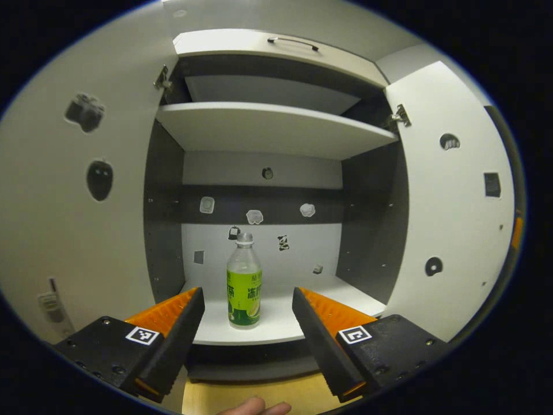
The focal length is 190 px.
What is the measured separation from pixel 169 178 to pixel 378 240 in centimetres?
50.5

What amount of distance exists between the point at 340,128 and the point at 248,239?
0.296 metres

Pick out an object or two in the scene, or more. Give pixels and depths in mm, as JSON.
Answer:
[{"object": "cabinet", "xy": [278, 129], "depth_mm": 345}]

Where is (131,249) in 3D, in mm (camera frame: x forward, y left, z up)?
(160, 166, -56)

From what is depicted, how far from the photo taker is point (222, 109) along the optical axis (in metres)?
0.251

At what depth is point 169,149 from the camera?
12.87 inches

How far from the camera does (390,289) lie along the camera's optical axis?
313 mm

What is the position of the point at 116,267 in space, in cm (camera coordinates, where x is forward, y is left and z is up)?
(12.3, 15.7, -6.9)

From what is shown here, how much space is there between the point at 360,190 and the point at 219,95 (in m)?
0.492

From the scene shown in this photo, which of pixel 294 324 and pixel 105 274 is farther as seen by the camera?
pixel 294 324

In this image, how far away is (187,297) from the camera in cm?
12.0

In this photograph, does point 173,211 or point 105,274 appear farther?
point 173,211

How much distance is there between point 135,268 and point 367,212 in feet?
1.646

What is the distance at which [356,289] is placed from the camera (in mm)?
449

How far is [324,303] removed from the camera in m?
0.118

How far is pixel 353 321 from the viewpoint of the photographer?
88 millimetres

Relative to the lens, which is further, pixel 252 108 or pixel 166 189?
pixel 166 189

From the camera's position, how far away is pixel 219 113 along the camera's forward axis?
0.863ft
